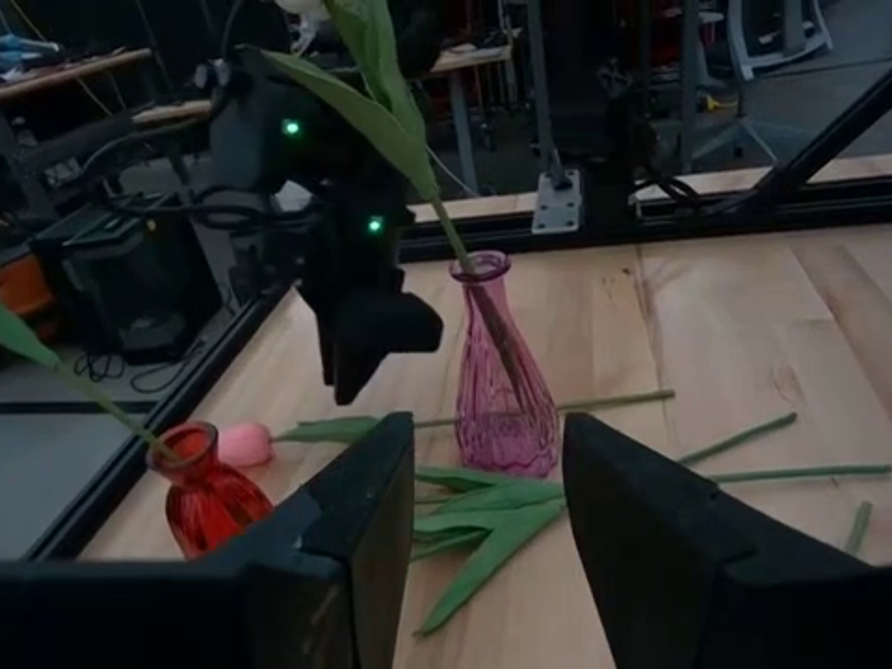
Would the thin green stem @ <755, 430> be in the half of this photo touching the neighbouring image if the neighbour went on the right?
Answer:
yes
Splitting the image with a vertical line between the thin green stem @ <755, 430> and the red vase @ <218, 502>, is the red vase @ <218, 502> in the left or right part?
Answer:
left
